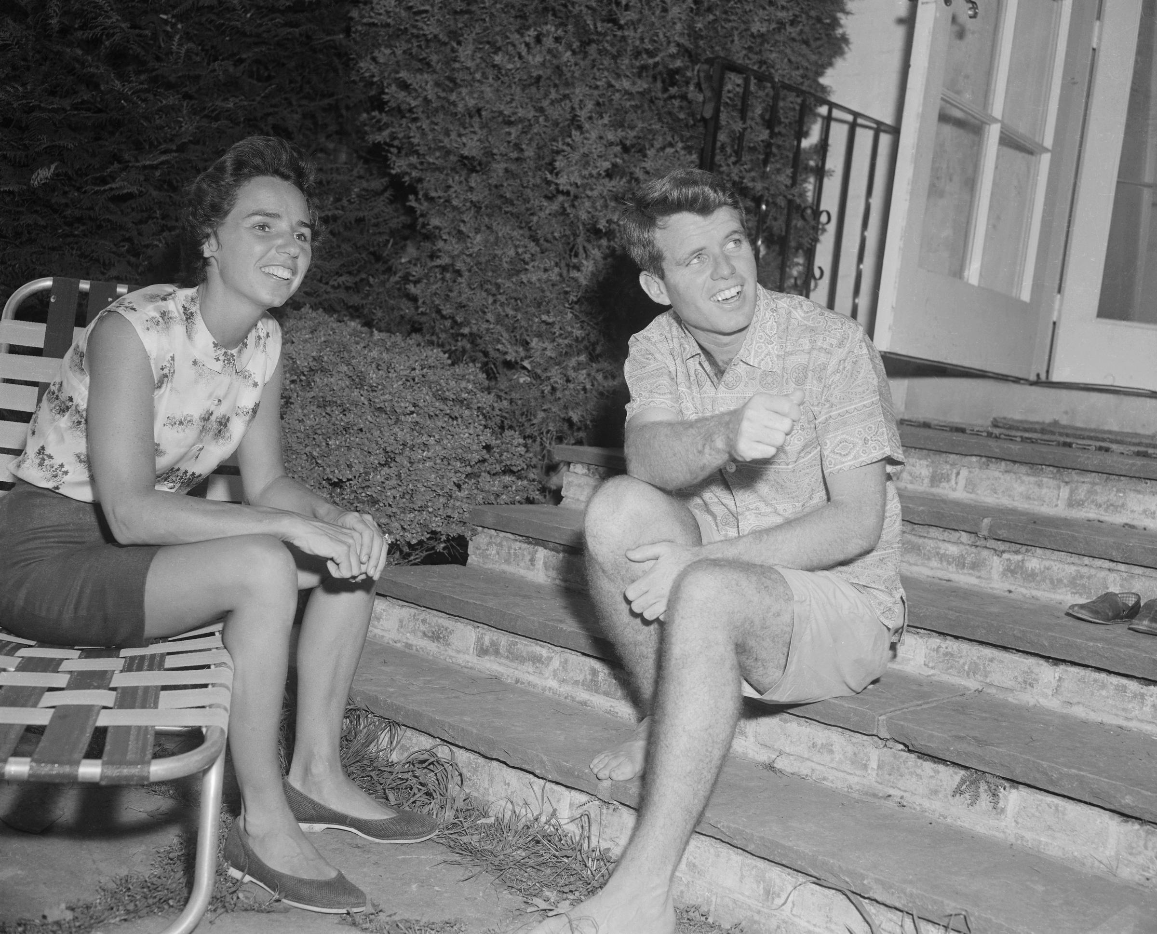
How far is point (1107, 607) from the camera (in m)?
2.37
